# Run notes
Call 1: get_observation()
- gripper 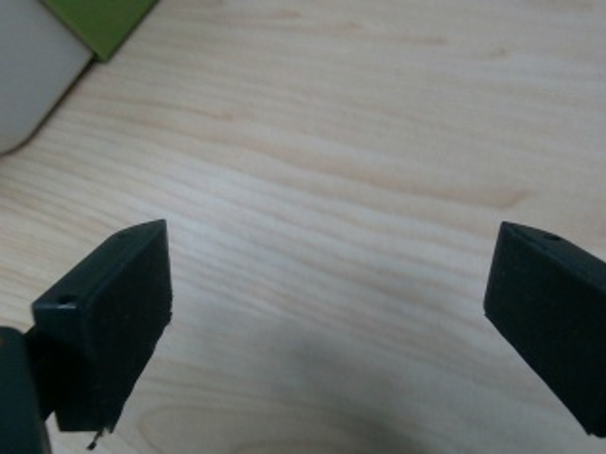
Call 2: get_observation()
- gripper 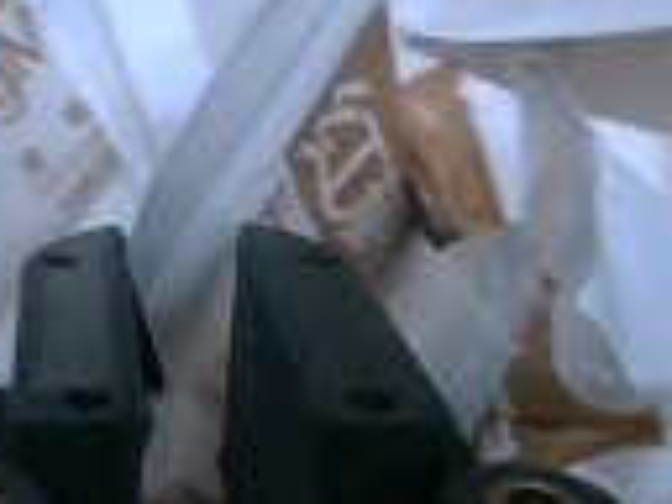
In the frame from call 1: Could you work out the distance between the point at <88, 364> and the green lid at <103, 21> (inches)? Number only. 8.0
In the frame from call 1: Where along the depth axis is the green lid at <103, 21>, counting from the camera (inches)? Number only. 8.1
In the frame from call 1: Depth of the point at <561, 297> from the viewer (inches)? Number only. 3.0
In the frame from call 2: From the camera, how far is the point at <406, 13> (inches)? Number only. 5.0
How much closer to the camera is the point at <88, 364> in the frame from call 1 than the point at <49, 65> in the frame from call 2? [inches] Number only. 2.1
